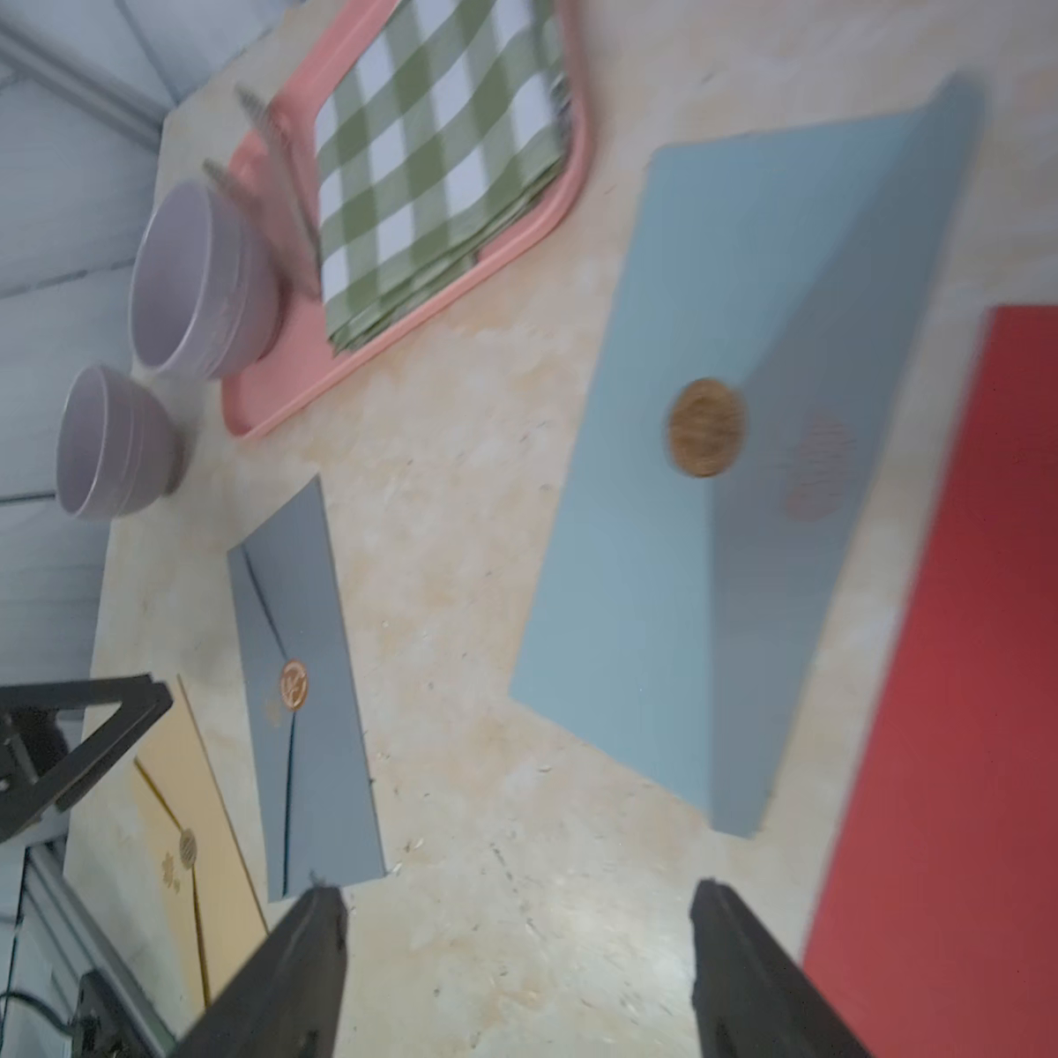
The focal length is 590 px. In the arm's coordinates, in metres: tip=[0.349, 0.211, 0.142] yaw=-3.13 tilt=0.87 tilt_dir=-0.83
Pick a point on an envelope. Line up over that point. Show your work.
Envelope: at (788, 236)
Going straight down, the gripper lands at: (764, 776)
Gap right in the picture ~ 0.017 m
Gap up in the picture ~ 0.170 m
Picture right, in the arm's axes = (cos(yaw), sin(yaw)) = (cos(-3.13), sin(-3.13)) = (-1.000, -0.012)
Picture up, in the arm's axes = (-sin(yaw), cos(yaw)) = (0.012, -1.000)
Move = gap right * picture right + gap up * picture up = 0.017 * (-1.000, -0.012) + 0.170 * (0.012, -1.000) = (-0.015, -0.170) m
Target = tip + move = (0.349, 0.211) + (-0.015, -0.170) = (0.334, 0.041) m
Distance to move = sqrt((-0.015)**2 + (-0.170)**2) = 0.171 m
Lined up to begin with (within 0.02 m)? 0.171 >= 0.02, so no
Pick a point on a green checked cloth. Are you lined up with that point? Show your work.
Green checked cloth: at (441, 122)
Going straight down, the gripper lands at: (764, 776)
Gap right in the picture ~ -0.137 m
Gap up in the picture ~ 0.283 m
Picture right, in the arm's axes = (cos(yaw), sin(yaw)) = (cos(-3.13), sin(-3.13)) = (-1.000, -0.012)
Picture up, in the arm's axes = (-sin(yaw), cos(yaw)) = (0.012, -1.000)
Move = gap right * picture right + gap up * picture up = -0.137 * (-1.000, -0.012) + 0.283 * (0.012, -1.000) = (0.140, -0.281) m
Target = tip + move = (0.349, 0.211) + (0.140, -0.281) = (0.489, -0.070) m
Distance to move = sqrt(0.140**2 + (-0.281)**2) = 0.314 m
Lined up (within 0.02 m)? 0.314 >= 0.02, so no
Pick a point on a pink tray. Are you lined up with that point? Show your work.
Pink tray: at (264, 394)
Going straight down, the gripper lands at: (764, 776)
Gap right in the picture ~ -0.316 m
Gap up in the picture ~ 0.198 m
Picture right, in the arm's axes = (cos(yaw), sin(yaw)) = (cos(-3.13), sin(-3.13)) = (-1.000, -0.012)
Picture up, in the arm's axes = (-sin(yaw), cos(yaw)) = (0.012, -1.000)
Move = gap right * picture right + gap up * picture up = -0.316 * (-1.000, -0.012) + 0.198 * (0.012, -1.000) = (0.318, -0.194) m
Target = tip + move = (0.349, 0.211) + (0.318, -0.194) = (0.667, 0.017) m
Distance to move = sqrt(0.318**2 + (-0.194)**2) = 0.373 m
Lined up (within 0.02 m)? 0.373 >= 0.02, so no
